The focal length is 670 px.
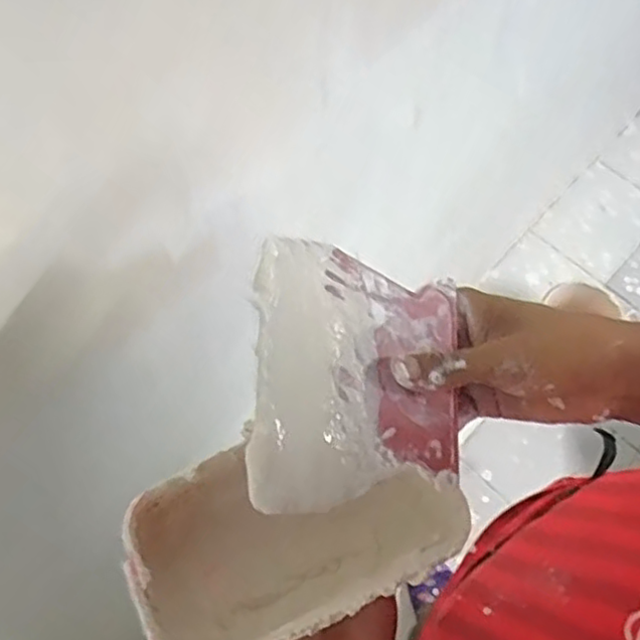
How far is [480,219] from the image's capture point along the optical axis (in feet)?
5.483

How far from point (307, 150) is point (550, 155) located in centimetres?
62.0

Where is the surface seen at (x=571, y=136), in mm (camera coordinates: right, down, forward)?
(637, -466, 1701)

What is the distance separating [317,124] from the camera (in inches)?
66.35

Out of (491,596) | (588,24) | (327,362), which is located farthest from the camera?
(588,24)

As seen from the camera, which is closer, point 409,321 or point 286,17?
point 409,321

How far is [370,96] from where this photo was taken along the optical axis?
1638mm

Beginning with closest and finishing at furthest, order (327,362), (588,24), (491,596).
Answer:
(327,362) < (491,596) < (588,24)

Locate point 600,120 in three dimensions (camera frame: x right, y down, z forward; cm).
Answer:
(70.7, -50.4, 169.1)

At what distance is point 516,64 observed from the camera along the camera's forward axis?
1590mm

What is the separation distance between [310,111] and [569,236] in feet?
2.340

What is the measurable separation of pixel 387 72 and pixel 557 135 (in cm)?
47.5

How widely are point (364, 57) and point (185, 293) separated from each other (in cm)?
69.9

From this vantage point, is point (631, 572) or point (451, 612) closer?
point (631, 572)

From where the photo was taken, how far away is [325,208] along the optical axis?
5.645 ft

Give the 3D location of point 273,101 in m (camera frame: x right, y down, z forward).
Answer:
(-0.117, -0.545, 1.670)

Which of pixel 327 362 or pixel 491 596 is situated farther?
pixel 491 596

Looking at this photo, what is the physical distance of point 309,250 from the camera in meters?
0.320

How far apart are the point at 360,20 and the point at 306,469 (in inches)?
56.23

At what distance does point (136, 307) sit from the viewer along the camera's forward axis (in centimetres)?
164.9

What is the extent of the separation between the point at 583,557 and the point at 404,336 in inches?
6.80

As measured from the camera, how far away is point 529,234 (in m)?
1.659

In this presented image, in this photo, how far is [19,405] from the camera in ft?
4.623
